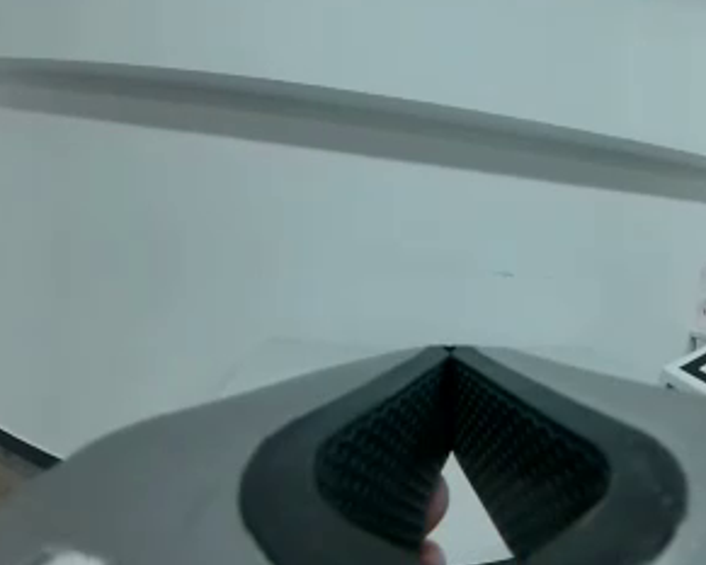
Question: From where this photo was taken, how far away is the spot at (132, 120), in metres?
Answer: Relative to the camera, the spot at (132, 120) sits at a depth of 1.097 m.

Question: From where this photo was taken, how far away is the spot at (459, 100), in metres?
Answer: Relative to the camera, the spot at (459, 100) sits at a depth of 0.917 m.

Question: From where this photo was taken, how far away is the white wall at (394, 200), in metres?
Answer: Relative to the camera, the white wall at (394, 200) sits at a depth of 1.098 m.

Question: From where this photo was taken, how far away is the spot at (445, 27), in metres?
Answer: Relative to the camera, the spot at (445, 27) sits at a depth of 0.892 m.

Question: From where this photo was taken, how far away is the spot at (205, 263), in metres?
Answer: Relative to the camera, the spot at (205, 263) sits at a depth of 1.126 m.

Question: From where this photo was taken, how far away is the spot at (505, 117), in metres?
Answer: Relative to the camera, the spot at (505, 117) sits at a depth of 0.923 m.

